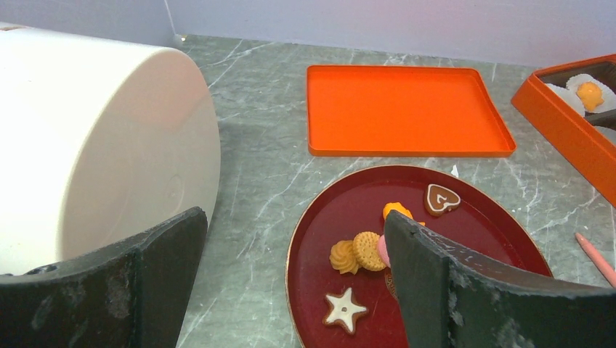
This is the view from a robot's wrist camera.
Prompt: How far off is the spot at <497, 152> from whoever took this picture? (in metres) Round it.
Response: 0.47 m

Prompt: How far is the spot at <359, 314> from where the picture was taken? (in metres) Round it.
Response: 0.33 m

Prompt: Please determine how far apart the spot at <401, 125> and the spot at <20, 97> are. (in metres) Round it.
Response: 0.46 m

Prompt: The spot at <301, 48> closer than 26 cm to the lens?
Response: no

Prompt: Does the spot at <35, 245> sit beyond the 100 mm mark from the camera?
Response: yes

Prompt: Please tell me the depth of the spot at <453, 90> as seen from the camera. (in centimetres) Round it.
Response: 56 cm

